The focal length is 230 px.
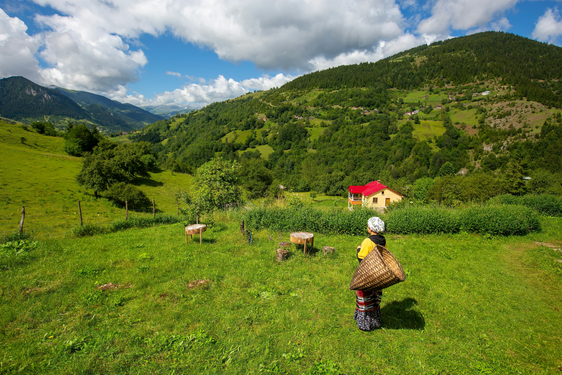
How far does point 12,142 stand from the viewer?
38.4 metres

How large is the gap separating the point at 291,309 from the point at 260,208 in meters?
8.01

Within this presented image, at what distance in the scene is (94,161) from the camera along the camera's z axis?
28.8 metres

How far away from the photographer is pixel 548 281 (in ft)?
21.0

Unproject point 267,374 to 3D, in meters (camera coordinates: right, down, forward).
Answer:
(-0.19, 2.72, 3.34)

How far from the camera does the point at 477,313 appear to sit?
4887mm

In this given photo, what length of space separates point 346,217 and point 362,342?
7424mm

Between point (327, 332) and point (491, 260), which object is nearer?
point (327, 332)

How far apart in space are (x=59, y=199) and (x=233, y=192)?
21.3 meters

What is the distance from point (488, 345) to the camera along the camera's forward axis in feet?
13.1

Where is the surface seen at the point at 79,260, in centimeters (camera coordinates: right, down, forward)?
(-602, 219, 685)

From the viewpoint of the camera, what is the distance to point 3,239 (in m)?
7.96

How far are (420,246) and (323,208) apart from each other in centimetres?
525

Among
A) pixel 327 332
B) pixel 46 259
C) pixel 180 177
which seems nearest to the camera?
pixel 327 332

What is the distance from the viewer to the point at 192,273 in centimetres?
636

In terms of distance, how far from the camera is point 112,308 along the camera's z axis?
15.4ft

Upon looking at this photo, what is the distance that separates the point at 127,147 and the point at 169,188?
54.4 feet

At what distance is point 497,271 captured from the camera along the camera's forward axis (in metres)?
7.02

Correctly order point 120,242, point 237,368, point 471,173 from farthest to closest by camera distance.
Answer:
point 471,173 → point 120,242 → point 237,368

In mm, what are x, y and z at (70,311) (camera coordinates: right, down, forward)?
(-4163, 2441, 4535)

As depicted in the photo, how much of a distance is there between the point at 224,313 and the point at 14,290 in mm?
4586

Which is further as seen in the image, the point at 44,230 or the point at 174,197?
the point at 174,197

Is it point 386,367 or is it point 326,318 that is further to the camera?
point 326,318
